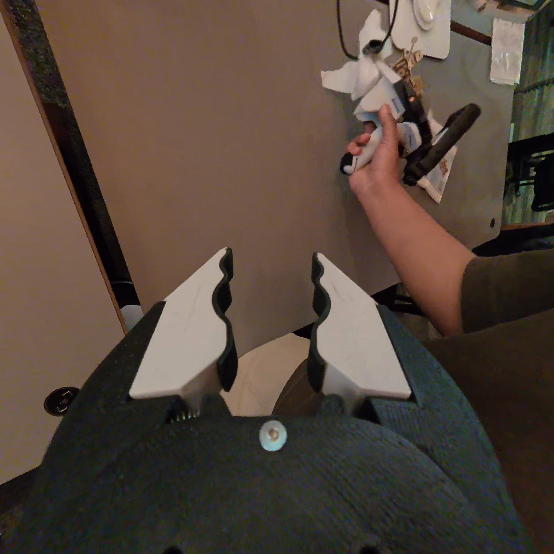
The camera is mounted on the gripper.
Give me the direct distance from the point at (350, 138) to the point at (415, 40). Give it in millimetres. 281 millimeters
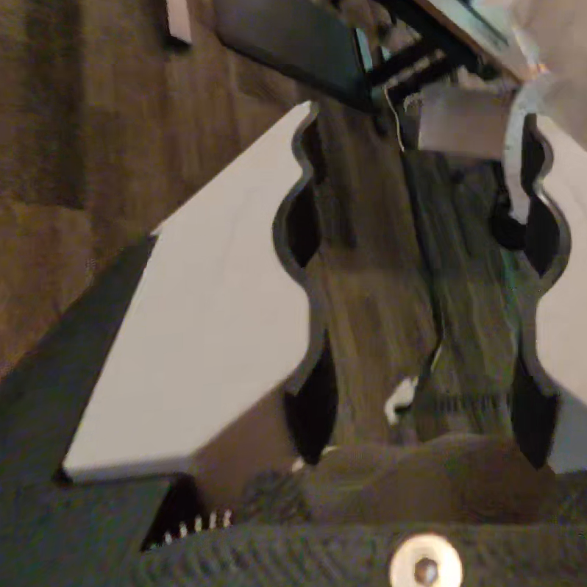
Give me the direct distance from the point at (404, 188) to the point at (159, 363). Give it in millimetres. 2546 millimeters
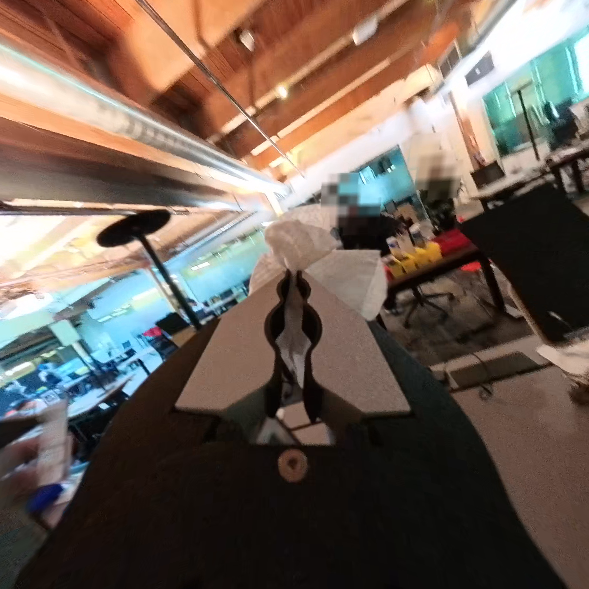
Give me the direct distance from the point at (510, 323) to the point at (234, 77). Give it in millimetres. 3927 millimeters
